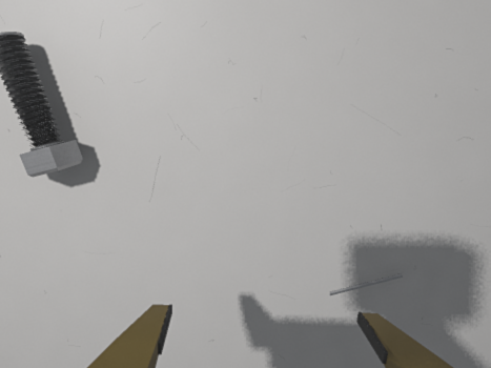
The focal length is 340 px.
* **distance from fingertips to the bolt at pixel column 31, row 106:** 16.7 cm.
